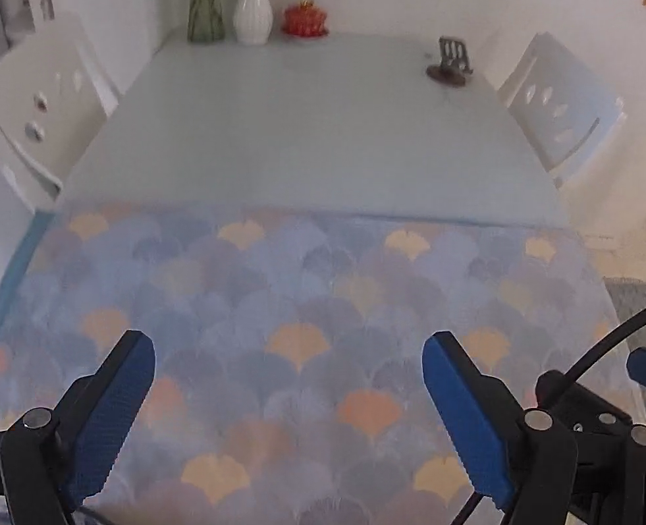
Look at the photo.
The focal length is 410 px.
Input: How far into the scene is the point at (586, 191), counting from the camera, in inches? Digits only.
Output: 52.4
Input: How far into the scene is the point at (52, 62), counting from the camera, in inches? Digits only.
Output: 21.4
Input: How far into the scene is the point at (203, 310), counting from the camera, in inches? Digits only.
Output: 15.4
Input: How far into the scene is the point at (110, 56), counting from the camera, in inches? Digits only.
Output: 29.1
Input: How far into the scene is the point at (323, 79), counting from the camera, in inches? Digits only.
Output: 28.9
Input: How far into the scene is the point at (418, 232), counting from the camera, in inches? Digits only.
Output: 19.2
